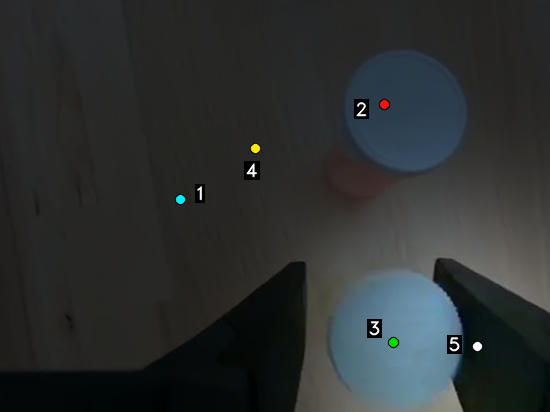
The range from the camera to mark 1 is 151 millimetres.
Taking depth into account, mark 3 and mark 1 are 96 millimetres apart.
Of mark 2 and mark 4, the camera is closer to mark 2.
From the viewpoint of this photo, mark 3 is 75 millimetres away.
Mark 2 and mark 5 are 51 millimetres apart.
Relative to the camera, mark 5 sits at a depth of 75 millimetres.
